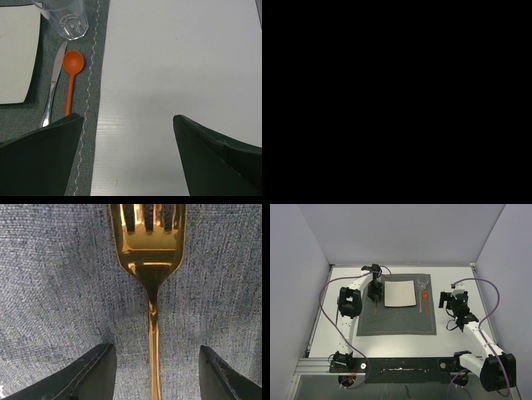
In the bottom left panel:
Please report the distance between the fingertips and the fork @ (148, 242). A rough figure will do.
about 6 cm
